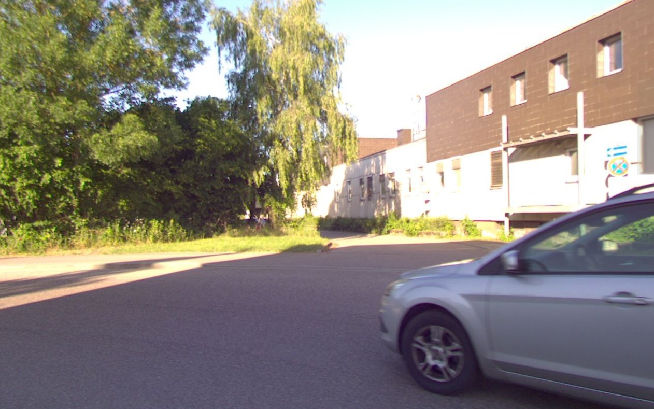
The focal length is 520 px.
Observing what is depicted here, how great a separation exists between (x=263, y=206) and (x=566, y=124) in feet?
45.6

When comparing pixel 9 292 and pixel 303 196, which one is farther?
pixel 303 196

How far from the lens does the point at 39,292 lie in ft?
31.4

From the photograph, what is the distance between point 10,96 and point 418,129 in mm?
30104

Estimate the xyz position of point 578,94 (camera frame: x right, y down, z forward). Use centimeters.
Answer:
(838, -356, 1751)

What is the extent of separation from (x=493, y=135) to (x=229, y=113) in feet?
41.7

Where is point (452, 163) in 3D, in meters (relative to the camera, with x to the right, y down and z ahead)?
(6.41, -2.05, 26.70)

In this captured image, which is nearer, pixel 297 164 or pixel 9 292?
pixel 9 292

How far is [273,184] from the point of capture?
89.2 feet

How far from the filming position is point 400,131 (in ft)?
139

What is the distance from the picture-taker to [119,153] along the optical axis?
16.1 m

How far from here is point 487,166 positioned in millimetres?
23712

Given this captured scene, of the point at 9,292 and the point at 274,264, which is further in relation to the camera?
the point at 274,264

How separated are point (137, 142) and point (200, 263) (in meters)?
6.03

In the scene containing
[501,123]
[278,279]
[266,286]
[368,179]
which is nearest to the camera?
[266,286]

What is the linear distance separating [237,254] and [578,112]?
12168 mm

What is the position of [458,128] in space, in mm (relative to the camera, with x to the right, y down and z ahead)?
(6588, -3705, 26064)

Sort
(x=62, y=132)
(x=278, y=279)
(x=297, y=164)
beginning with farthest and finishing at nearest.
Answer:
1. (x=297, y=164)
2. (x=62, y=132)
3. (x=278, y=279)

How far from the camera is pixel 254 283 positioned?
385 inches

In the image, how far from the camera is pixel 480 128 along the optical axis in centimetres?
2413

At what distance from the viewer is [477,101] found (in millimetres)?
24469

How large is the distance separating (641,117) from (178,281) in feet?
47.7

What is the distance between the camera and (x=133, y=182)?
21184 mm
